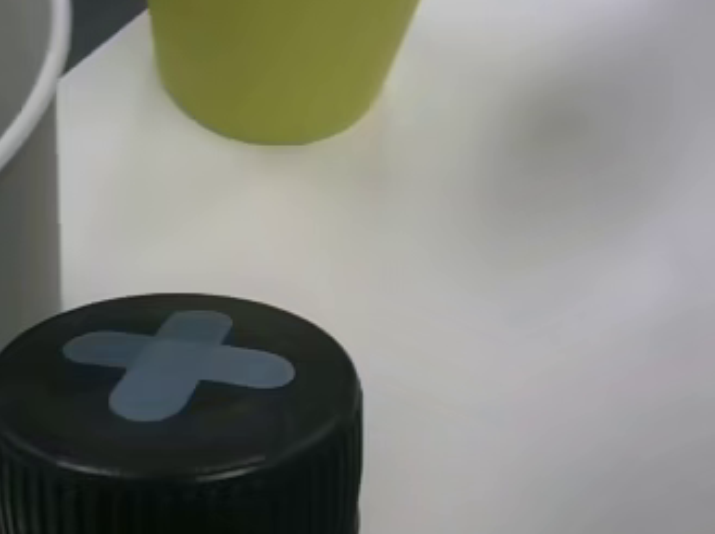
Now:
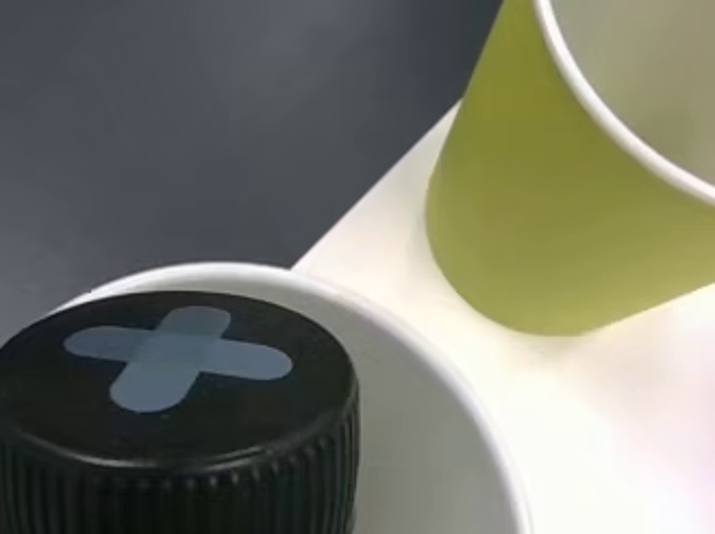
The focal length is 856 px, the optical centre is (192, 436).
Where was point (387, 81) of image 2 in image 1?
hidden
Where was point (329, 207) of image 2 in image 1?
hidden
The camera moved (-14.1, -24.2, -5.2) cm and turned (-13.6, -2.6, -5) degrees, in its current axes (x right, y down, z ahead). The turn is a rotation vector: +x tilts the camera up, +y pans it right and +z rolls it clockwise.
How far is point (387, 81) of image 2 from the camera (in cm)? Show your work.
Match in image 1: hidden, so can't triangulate
Depth: about 139.2 cm
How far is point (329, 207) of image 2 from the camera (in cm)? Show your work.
Match in image 1: hidden, so can't triangulate
Depth: about 135.5 cm
